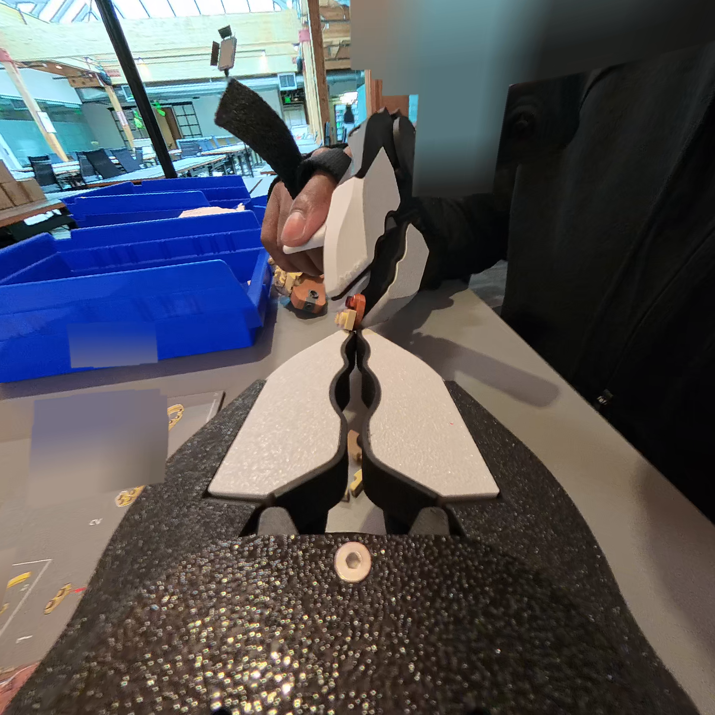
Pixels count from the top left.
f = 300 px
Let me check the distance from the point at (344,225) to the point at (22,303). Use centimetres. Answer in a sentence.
distance from the point at (344,225) to the point at (22,303) is roughly 31.5 centimeters
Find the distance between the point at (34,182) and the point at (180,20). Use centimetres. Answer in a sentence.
The segment joining the point at (34,182) and the point at (180,20) has a length of 484.8 centimeters.
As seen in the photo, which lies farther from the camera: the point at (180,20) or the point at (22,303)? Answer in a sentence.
Seen from the camera, of the point at (180,20) and the point at (22,303) the further one is the point at (180,20).
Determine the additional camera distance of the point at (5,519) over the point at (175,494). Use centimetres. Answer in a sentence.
From the viewpoint, the point at (5,519) is farther than the point at (175,494) by approximately 13.2 centimeters.
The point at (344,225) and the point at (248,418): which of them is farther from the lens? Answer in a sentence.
Comparing the point at (344,225) with the point at (248,418), the object at greater depth is the point at (344,225).
